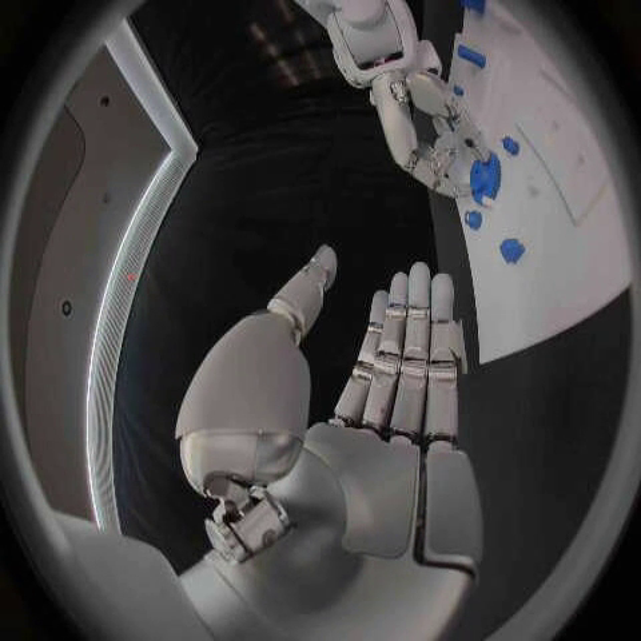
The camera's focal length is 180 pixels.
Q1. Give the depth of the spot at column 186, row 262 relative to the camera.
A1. Relative to the camera, the spot at column 186, row 262 sits at a depth of 32.8 inches.

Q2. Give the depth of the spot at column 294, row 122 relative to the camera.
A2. Relative to the camera, the spot at column 294, row 122 sits at a depth of 43.3 inches.

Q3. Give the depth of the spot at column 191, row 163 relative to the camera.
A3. Relative to the camera, the spot at column 191, row 163 sits at a depth of 43.3 inches.

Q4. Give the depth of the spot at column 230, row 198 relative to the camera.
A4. Relative to the camera, the spot at column 230, row 198 sits at a depth of 37.1 inches.

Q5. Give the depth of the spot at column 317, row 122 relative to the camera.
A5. Relative to the camera, the spot at column 317, row 122 sits at a depth of 42.2 inches.

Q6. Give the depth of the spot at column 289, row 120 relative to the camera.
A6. Relative to the camera, the spot at column 289, row 120 sits at a depth of 43.7 inches.

